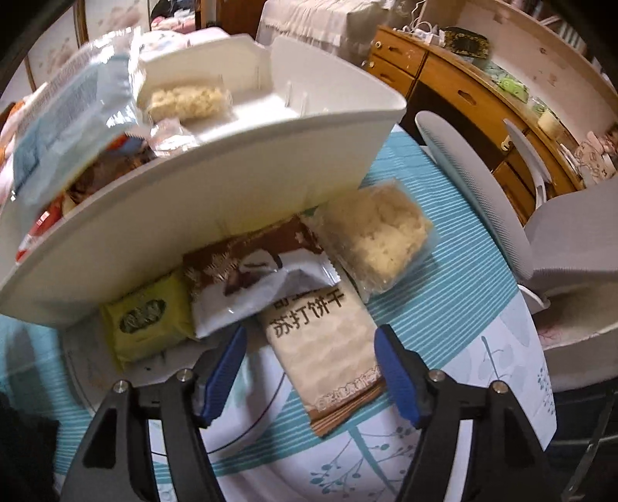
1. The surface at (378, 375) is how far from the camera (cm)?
The camera is 12.2 centimeters from the surface at (378, 375).
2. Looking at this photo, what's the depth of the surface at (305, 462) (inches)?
The camera is 4.3 inches from the surface at (305, 462).
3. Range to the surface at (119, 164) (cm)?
The camera is 11.9 centimeters from the surface at (119, 164).
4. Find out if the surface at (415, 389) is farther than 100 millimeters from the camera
No
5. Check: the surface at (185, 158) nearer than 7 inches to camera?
Yes
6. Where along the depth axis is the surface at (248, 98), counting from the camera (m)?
Roughly 0.247 meters.
